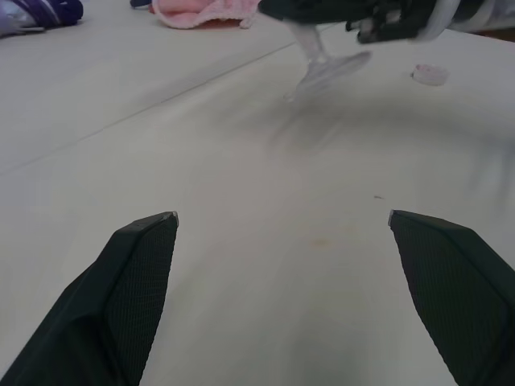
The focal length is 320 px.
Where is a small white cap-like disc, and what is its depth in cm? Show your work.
Pixel: (429, 74)
Edge pixels: (411, 73), (447, 77)
Apparent span = √((447 − 411)² + (77 − 73)²) = 36 px
True span ≈ 4.7 cm
Depth = focal length × true span ÷ apparent span = 320 × 4.7 ÷ 36 = 41.8 cm
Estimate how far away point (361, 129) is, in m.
0.293
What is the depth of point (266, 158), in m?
0.254
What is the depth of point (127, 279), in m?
0.065
